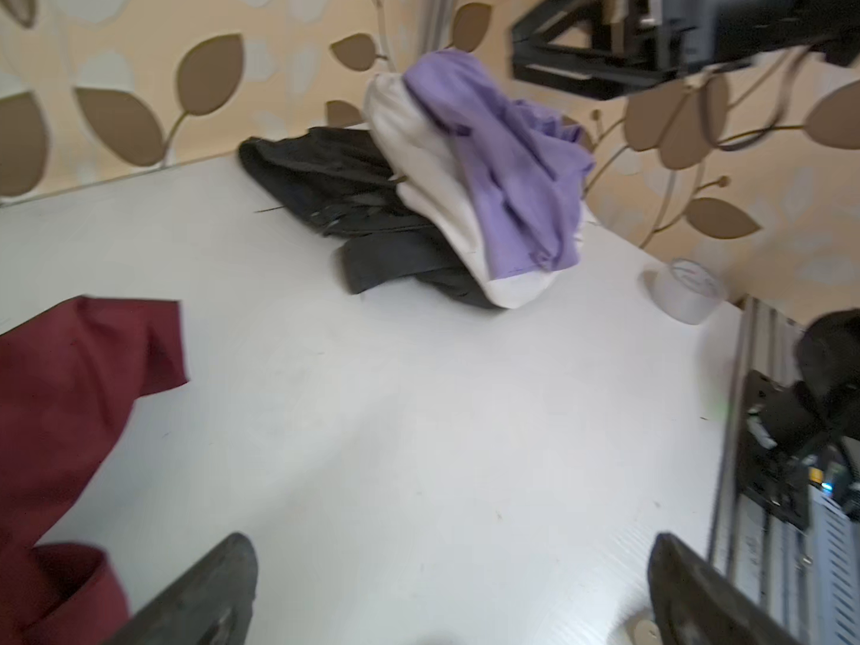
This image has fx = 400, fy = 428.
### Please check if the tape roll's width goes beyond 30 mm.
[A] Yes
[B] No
[A] Yes

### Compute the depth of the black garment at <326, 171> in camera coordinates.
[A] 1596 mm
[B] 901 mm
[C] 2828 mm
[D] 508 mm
[D] 508 mm

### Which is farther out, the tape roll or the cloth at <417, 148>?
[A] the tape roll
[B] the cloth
[A] the tape roll

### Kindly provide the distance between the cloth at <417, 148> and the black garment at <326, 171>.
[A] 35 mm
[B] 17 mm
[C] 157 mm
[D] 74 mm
[C] 157 mm

